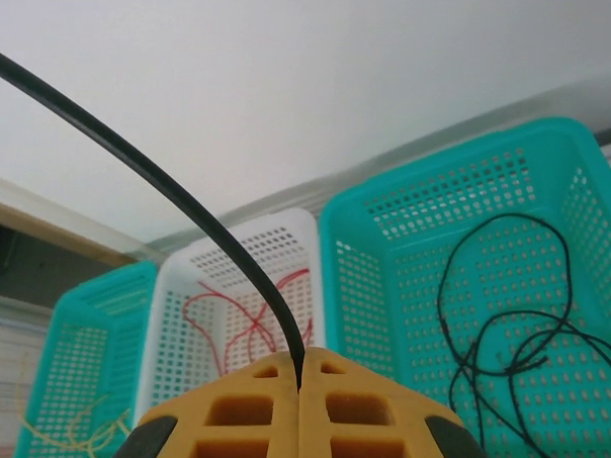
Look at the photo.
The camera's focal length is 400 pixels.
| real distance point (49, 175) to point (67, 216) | 12 cm |
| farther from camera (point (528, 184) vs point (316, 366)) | point (528, 184) |
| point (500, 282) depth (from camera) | 42 cm |
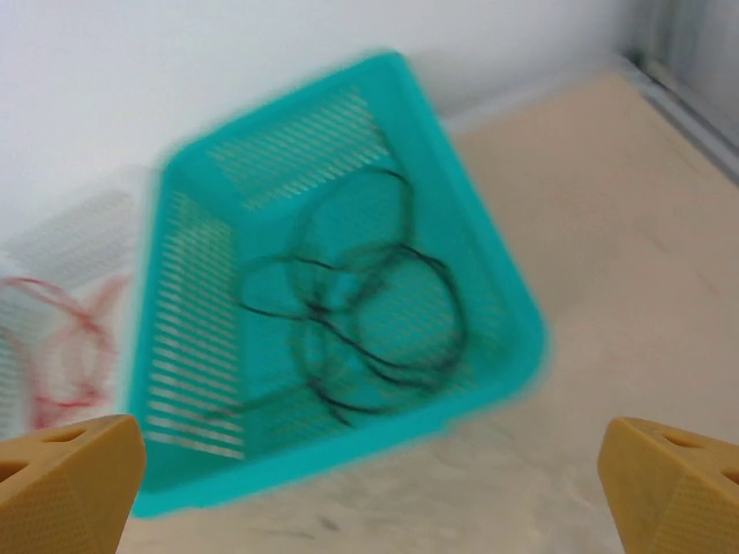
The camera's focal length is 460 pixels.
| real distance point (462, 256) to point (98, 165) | 45 cm |
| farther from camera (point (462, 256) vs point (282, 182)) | point (282, 182) |
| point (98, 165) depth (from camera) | 54 cm |
